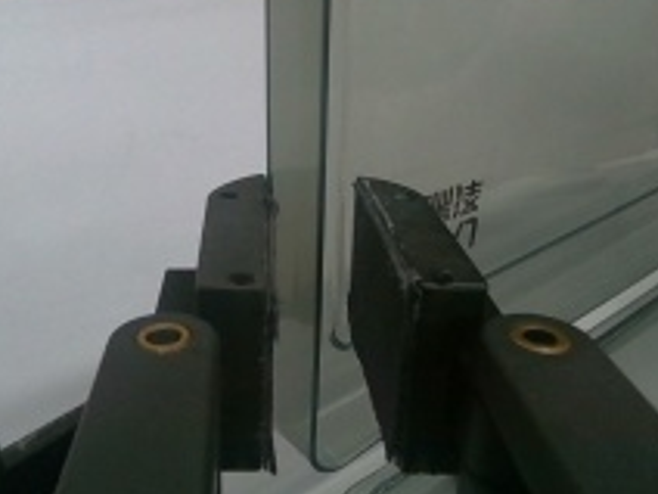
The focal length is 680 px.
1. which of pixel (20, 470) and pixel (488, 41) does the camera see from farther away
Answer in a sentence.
I'd go with pixel (488, 41).
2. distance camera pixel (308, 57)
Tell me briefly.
8.9 cm from the camera.
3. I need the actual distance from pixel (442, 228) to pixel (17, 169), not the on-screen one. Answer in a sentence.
The distance is about 13.0 cm.
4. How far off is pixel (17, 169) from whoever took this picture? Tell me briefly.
About 17.3 cm.
